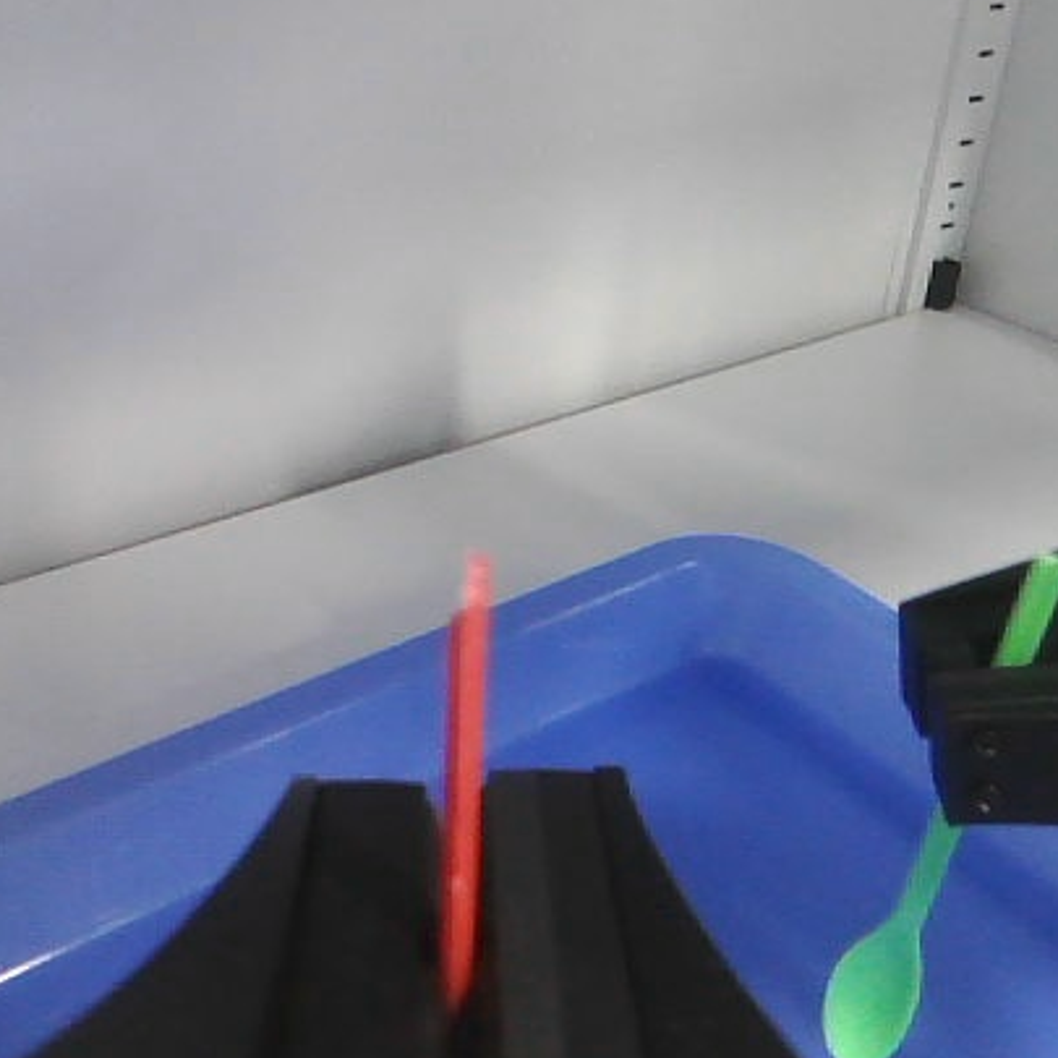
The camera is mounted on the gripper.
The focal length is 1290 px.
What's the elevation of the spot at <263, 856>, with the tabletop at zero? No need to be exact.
Approximately 17 centimeters.
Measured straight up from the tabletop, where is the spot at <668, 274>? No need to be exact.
Approximately 5 centimeters.
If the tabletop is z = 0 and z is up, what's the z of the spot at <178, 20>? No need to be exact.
Approximately 17 centimeters.
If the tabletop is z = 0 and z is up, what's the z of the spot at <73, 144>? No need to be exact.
Approximately 14 centimeters.
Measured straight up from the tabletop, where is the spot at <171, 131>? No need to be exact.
Approximately 14 centimeters.
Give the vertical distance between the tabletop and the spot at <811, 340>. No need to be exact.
Approximately 0 centimeters.
